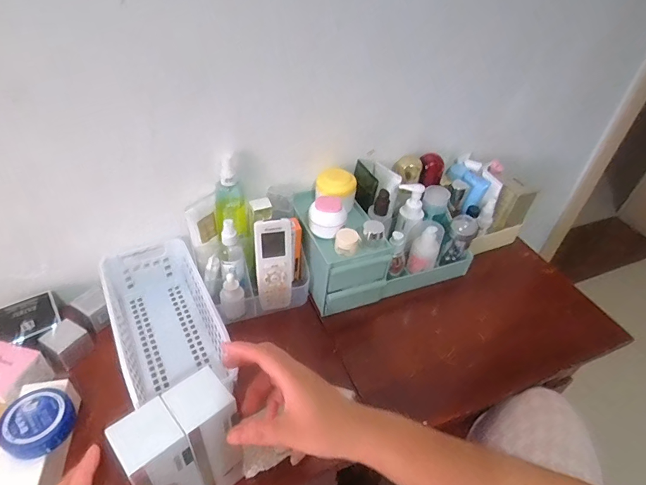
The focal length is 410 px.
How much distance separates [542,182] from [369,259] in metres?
0.83

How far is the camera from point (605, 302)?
1624mm

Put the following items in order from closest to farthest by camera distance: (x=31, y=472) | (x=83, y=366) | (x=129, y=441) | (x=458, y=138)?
(x=129, y=441)
(x=31, y=472)
(x=83, y=366)
(x=458, y=138)

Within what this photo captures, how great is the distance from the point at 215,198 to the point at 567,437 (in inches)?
22.78

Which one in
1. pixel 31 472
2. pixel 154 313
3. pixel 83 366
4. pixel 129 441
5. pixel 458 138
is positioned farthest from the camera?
pixel 458 138

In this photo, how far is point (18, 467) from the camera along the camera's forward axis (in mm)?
412

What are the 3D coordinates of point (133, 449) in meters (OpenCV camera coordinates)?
(-0.151, 0.164, 0.325)

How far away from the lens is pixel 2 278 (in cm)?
57.9

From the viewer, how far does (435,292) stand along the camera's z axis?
0.76 m

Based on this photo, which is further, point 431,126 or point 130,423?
point 431,126

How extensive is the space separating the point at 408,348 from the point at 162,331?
1.387 feet

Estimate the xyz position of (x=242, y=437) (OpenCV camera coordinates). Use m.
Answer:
(-0.069, 0.168, 0.351)

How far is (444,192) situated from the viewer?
0.70 metres

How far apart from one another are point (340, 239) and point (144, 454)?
365 mm

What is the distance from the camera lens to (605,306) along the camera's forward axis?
165.2 cm

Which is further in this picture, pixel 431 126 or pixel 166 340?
pixel 431 126

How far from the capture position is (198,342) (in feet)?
1.92

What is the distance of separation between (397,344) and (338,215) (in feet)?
0.95

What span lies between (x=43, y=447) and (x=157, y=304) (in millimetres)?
242

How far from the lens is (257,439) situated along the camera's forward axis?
35.1 centimetres

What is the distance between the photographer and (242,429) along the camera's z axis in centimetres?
35.3

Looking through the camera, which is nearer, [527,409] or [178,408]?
[178,408]

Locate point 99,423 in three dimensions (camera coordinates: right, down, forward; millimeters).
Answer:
(-276, 223, 504)
